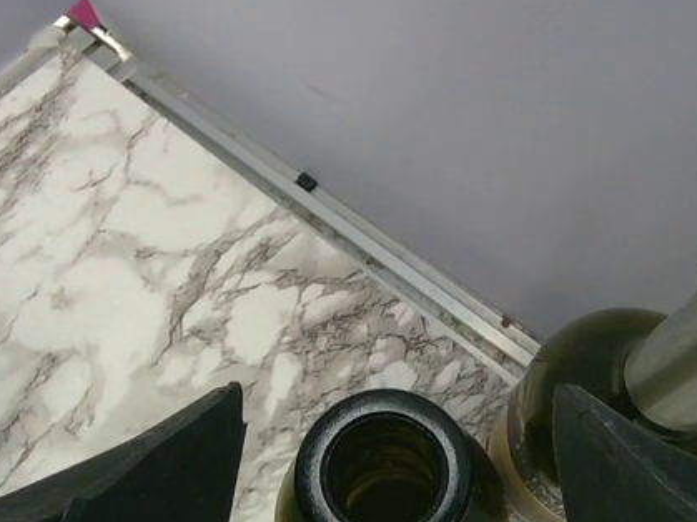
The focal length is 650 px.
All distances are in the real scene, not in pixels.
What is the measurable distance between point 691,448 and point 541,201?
0.173 metres

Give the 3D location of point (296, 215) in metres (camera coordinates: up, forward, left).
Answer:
(0.031, 0.470, 0.035)

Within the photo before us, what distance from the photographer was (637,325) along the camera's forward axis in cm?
19.6

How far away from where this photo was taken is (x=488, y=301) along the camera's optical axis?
0.453m

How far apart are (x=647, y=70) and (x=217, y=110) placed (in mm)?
359

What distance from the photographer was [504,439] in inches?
9.69

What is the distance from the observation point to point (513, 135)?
0.305 m

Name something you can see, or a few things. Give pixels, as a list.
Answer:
- wine bottle (391, 506)

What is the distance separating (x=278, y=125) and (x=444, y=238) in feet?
0.490

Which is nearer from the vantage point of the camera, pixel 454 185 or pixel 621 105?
pixel 621 105

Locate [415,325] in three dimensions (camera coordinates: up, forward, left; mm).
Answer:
(-41, 419, -43)

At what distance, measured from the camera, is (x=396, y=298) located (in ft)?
1.404

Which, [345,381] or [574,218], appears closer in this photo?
[574,218]

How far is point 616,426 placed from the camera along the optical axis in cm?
10.8

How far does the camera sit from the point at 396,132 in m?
0.377

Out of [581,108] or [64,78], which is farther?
[64,78]

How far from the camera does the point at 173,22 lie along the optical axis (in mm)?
479

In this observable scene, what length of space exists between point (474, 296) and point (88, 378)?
0.258m
